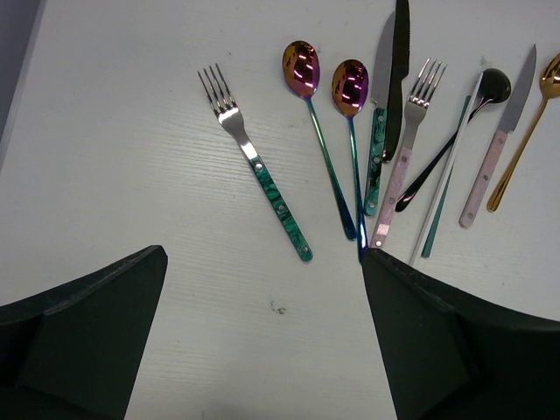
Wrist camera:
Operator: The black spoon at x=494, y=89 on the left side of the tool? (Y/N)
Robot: N
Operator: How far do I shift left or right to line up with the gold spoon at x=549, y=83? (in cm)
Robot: Right: 30.8 cm
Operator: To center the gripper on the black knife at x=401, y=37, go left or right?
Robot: Right
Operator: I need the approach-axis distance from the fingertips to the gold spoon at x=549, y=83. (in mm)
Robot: 272 mm
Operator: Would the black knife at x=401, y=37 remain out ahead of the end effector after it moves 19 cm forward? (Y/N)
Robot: Y
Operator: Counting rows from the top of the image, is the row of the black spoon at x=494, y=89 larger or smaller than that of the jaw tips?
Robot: Smaller
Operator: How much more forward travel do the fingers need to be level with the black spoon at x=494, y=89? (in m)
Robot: 0.257 m
